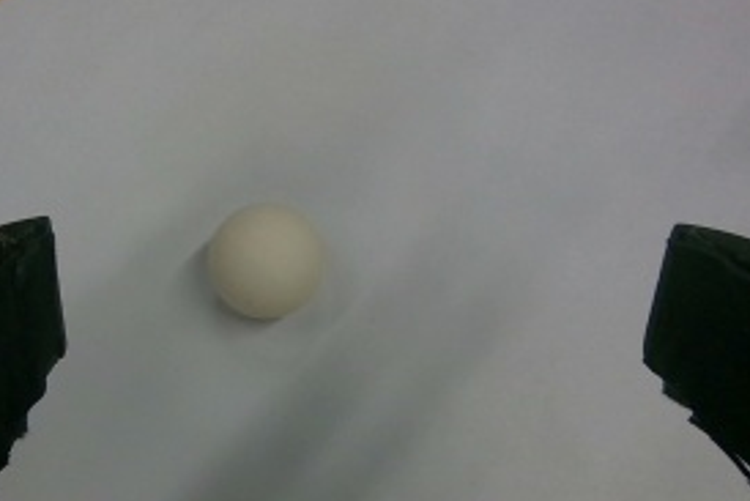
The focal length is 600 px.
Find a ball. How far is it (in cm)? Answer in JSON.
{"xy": [266, 261], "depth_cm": 19.3}
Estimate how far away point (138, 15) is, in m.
0.289
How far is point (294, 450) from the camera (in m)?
0.199
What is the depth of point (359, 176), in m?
0.246
